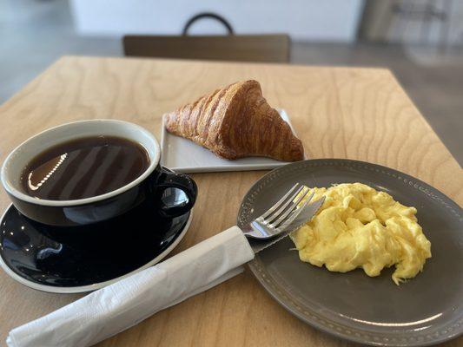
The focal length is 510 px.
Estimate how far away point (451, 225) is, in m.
0.441
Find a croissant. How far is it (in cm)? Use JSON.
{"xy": [235, 125], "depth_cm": 54.7}
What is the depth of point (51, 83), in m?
0.740
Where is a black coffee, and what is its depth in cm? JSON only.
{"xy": [84, 168], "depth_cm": 42.2}
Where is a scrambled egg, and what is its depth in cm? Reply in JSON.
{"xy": [363, 233], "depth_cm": 42.0}
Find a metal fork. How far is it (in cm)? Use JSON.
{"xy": [282, 214], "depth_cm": 43.9}
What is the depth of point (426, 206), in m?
0.463
